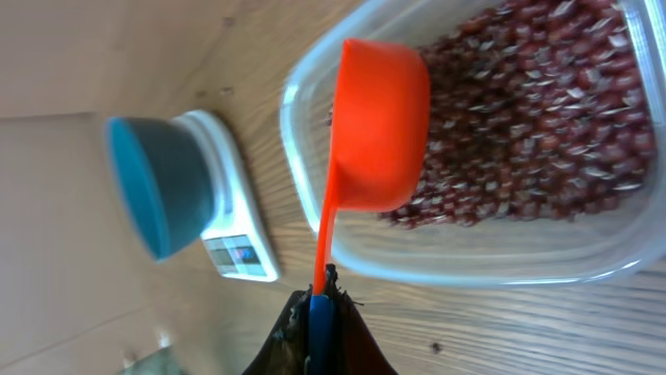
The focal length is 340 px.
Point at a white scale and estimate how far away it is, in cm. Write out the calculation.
Location: (234, 238)
Edge pixels: (191, 112), (248, 279)
Apparent size = √((248 - 191)² + (279 - 112)²) = 176 px
Real size ≈ 21.5 cm
Depth = focal length × real size / apparent size = 340 × 21.5 / 176 = 41.5 cm
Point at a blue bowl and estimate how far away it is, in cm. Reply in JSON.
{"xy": [162, 176], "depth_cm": 31.7}
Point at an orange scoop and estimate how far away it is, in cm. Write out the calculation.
Location: (382, 90)
Edge pixels: (329, 166), (418, 176)
Apparent size = √((418 - 329)² + (176 - 166)²) = 90 px
Real size ≈ 2.9 cm
Depth = focal length × real size / apparent size = 340 × 2.9 / 90 = 11.0 cm
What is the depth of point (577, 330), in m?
0.17
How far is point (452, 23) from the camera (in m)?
0.14
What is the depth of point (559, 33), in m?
0.12
